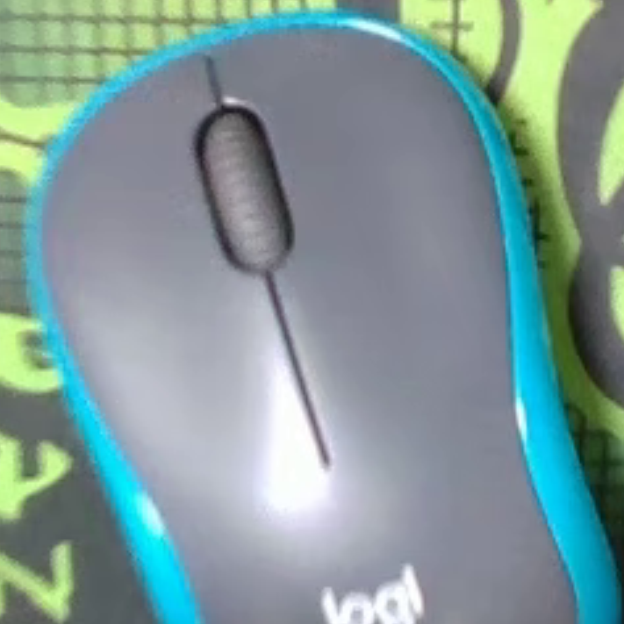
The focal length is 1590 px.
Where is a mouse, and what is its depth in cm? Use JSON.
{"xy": [288, 283], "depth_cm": 17.2}
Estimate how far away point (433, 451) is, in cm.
17.4
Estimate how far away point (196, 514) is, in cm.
18.0
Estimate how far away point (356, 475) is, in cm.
17.4
